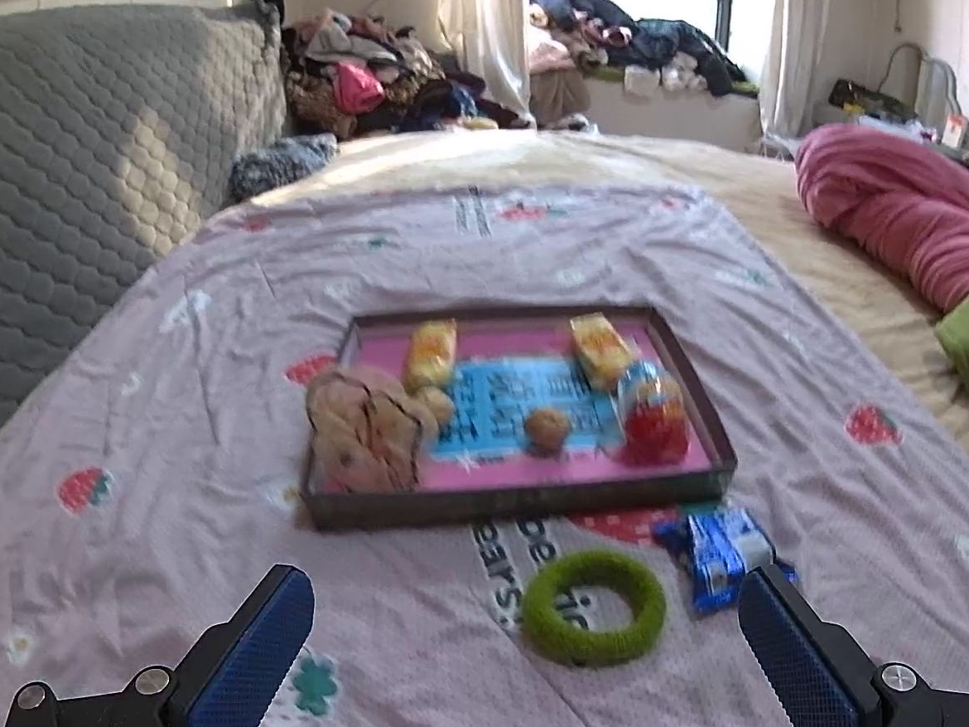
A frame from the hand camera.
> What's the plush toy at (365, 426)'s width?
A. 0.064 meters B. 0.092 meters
B.
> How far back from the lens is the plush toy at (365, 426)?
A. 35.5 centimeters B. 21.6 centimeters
A.
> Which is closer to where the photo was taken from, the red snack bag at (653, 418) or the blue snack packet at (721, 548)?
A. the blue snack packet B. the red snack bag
A.
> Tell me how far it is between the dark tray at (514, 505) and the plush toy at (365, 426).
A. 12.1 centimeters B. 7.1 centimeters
A.
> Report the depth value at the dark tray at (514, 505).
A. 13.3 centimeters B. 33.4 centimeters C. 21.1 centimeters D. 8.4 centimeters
B.
